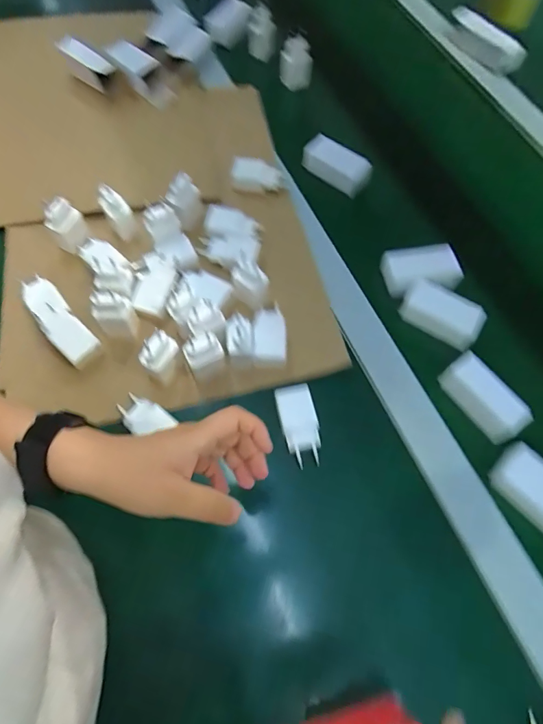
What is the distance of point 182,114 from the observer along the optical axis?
2.336 feet

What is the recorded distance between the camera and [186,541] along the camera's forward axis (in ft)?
1.435

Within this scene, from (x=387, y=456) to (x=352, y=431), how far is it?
4.5 cm

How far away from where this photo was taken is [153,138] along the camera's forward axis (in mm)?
702

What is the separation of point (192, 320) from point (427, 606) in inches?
14.43

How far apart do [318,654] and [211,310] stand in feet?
1.167

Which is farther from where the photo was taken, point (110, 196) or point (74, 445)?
point (110, 196)

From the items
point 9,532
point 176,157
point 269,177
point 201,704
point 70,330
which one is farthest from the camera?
point 176,157

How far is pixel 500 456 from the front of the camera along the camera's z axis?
1.524 ft

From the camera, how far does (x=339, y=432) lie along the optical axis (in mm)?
466

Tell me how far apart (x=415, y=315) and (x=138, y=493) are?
40.1 cm

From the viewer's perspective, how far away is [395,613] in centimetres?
40.8

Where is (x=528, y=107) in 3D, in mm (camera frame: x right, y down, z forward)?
(437, -432, 723)

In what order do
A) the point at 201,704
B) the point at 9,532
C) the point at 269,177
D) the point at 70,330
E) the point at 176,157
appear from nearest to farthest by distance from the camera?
the point at 9,532 → the point at 201,704 → the point at 70,330 → the point at 269,177 → the point at 176,157

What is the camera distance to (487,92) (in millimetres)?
751

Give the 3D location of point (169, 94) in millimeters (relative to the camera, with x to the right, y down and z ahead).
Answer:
(-165, -433, 689)

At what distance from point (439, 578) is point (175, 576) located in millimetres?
258

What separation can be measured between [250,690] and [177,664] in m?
0.071

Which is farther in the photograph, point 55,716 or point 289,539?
point 289,539

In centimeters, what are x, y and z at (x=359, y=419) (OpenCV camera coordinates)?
(9.8, 6.3, 47.1)

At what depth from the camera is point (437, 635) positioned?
394 millimetres

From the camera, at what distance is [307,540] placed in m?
0.438

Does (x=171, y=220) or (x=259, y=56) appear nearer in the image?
(x=171, y=220)
